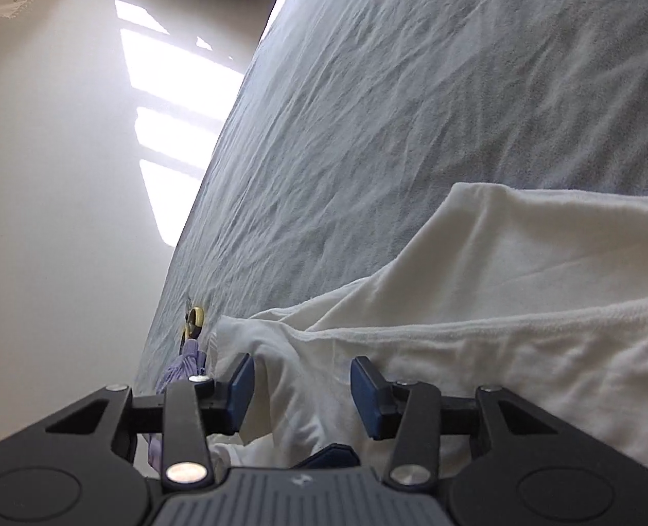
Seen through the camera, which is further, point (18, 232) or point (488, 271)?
point (18, 232)

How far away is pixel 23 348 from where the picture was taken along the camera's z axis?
1.164 meters

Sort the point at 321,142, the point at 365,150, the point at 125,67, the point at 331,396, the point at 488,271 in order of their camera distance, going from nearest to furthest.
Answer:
the point at 488,271 < the point at 331,396 < the point at 365,150 < the point at 321,142 < the point at 125,67

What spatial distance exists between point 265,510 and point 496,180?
0.147m

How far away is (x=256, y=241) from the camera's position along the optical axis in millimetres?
416

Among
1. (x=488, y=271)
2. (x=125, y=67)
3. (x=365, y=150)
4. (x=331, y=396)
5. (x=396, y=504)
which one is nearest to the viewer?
(x=396, y=504)

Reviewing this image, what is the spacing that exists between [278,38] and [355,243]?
95.5 centimetres

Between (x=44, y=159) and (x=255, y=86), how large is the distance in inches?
44.38

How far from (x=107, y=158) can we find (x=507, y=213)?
1782 mm

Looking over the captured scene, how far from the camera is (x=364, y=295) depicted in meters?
0.175

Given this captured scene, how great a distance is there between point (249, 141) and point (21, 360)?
1.321m

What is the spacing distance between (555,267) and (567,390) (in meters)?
0.040

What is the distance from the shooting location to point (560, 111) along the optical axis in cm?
12.3

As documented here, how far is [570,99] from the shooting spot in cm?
11.9

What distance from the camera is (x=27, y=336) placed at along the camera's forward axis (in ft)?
3.875

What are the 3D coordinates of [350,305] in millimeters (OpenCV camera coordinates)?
(12, 20, 176)

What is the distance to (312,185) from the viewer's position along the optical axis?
0.326 meters

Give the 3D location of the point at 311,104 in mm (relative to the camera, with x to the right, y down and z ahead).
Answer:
(-12, -184, 417)

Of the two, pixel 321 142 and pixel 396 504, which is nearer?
pixel 396 504

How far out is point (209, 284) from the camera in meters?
0.560

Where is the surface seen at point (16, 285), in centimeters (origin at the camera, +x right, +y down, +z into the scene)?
(-125.2, 8.4, 119.2)

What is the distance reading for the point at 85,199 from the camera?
141.6 cm

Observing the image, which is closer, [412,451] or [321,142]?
[412,451]
